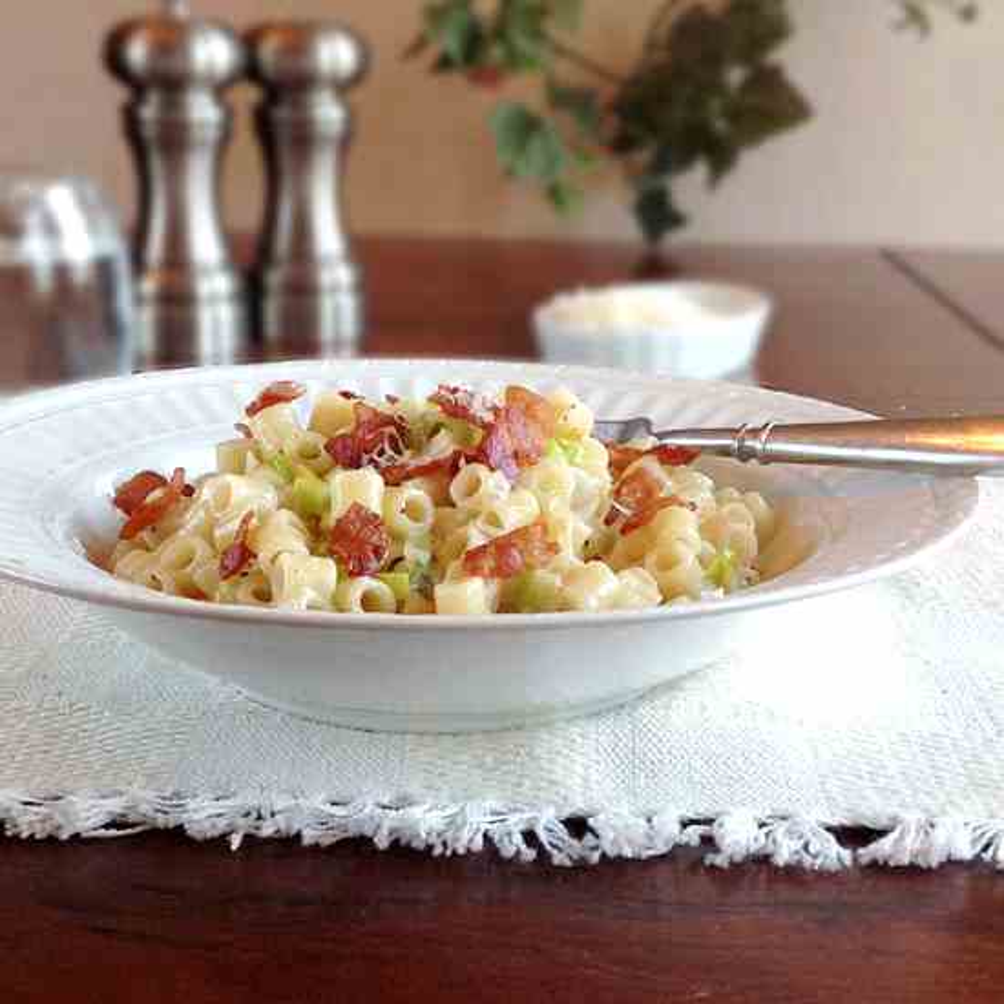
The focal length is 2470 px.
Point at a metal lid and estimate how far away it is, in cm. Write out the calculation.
Position in the image: (305, 55)
Opposite edges: (249, 50), (367, 59)
Apparent size = √((367 - 249)² + (59 - 50)²) = 118 px
Physical size ≈ 4.9 cm
Distance = focal length × physical size / apparent size = 2470 × 4.9 / 118 = 102.6 cm
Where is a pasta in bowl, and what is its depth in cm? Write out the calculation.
Position in the image: (437, 512)
Opposite edges: (114, 501), (776, 517)
Apparent size = √((776 - 114)² + (517 - 501)²) = 662 px
Physical size ≈ 17.0 cm
Distance = focal length × physical size / apparent size = 2470 × 17.0 / 662 = 63.4 cm
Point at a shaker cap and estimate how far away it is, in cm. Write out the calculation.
Position in the image: (176, 52)
Opposite edges: (106, 48), (245, 57)
Apparent size = √((245 - 106)² + (57 - 48)²) = 139 px
Physical size ≈ 5.7 cm
Distance = focal length × physical size / apparent size = 2470 × 5.7 / 139 = 101.3 cm
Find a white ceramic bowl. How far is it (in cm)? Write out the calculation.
Position in the image: (656, 327)
Opposite edges: (533, 327), (765, 327)
Apparent size = 765 - 533 = 232 px
Physical size ≈ 9.2 cm
Distance = focal length × physical size / apparent size = 2470 × 9.2 / 232 = 97.9 cm
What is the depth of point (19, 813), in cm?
58.4
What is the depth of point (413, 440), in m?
0.649
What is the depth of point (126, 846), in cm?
58.0
